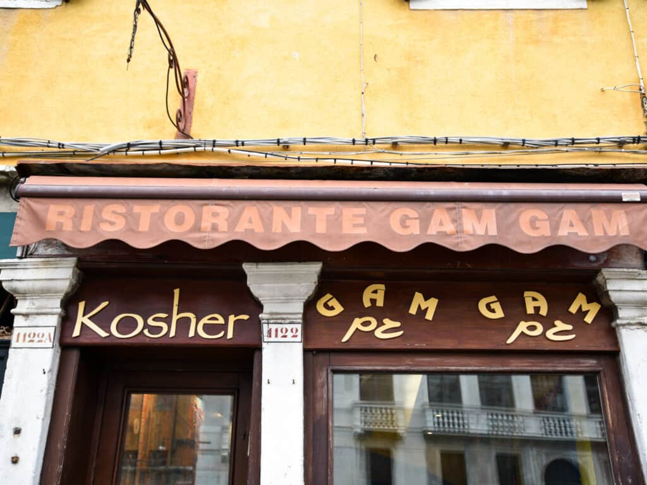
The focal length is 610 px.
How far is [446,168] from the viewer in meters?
4.46

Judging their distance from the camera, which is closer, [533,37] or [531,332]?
[531,332]

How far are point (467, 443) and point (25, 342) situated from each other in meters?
3.10

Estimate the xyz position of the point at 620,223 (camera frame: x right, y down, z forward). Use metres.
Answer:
(1.91, -0.12, 3.94)

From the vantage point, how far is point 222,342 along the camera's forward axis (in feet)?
13.9

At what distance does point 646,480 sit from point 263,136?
3668 millimetres

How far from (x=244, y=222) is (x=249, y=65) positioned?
1987mm

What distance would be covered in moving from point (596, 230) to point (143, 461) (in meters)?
3.55

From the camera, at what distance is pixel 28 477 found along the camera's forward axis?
3.84 metres

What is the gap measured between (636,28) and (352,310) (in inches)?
142

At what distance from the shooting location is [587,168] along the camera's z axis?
4.46 metres

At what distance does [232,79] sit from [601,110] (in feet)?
10.2

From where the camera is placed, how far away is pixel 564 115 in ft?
16.6

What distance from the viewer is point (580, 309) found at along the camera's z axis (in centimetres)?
439

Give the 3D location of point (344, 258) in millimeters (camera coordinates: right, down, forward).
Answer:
(153, 116, 4418)

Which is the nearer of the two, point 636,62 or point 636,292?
point 636,292

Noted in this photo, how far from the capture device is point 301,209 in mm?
3988

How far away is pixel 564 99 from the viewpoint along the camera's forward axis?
16.9 feet

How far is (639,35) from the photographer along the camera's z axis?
211 inches

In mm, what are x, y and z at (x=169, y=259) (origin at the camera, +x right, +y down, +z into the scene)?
(-1104, 124, 4383)

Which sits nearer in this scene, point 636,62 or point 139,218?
point 139,218
